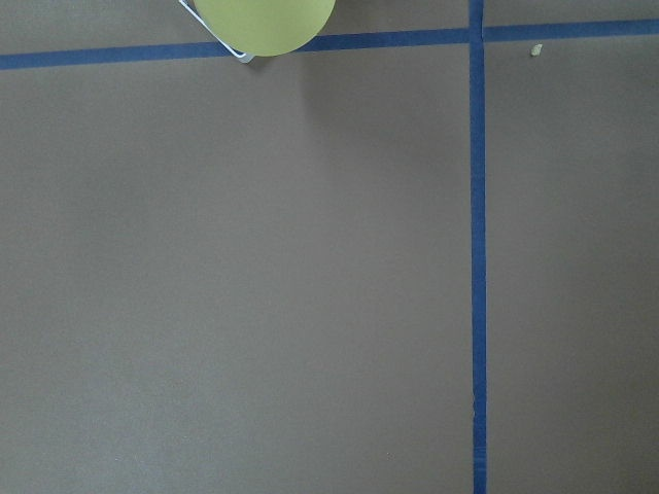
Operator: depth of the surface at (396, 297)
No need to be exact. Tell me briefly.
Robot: 34 centimetres or so.
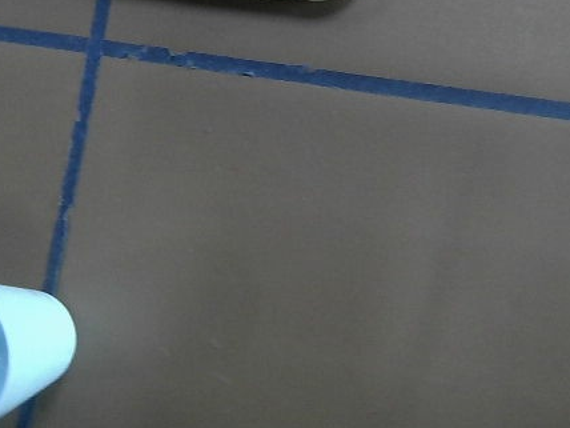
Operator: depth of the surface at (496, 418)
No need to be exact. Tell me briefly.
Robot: 33 centimetres or so.
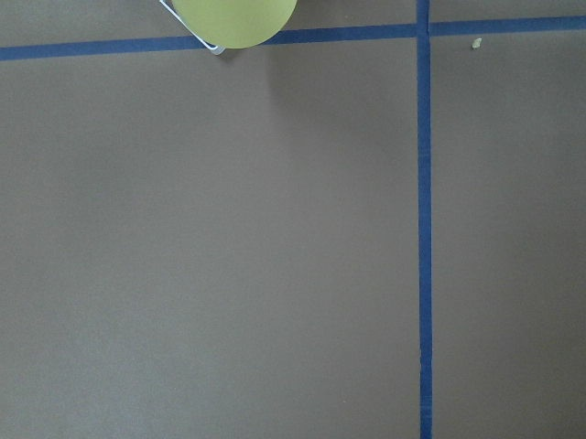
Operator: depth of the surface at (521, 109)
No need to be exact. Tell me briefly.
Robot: 32 centimetres or so.
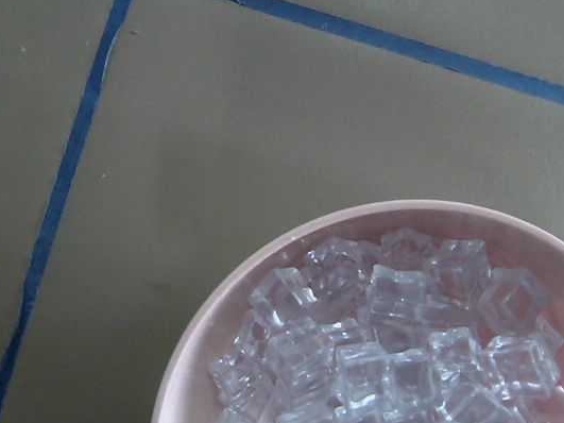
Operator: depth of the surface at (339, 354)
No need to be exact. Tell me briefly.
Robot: 23 centimetres or so.
